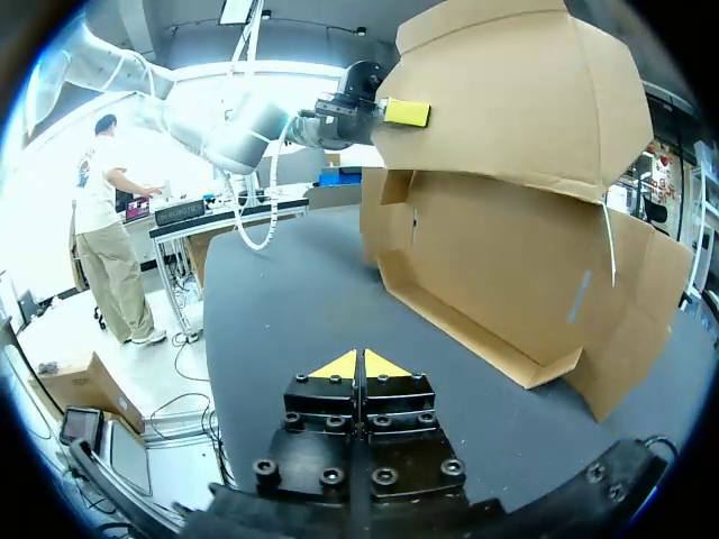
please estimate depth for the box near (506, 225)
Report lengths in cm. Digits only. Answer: 16.1
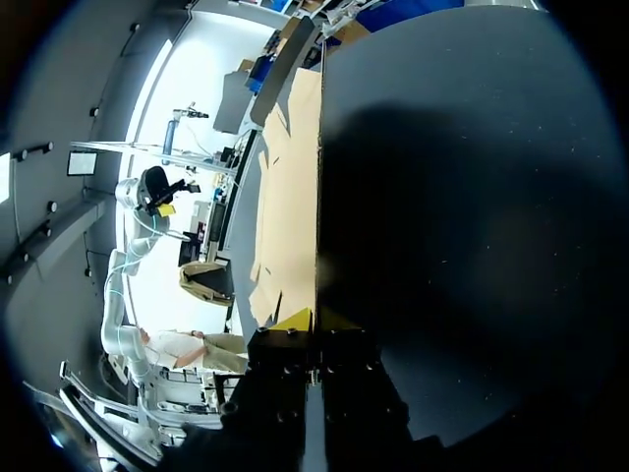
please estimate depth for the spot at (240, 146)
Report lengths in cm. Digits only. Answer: 163.4
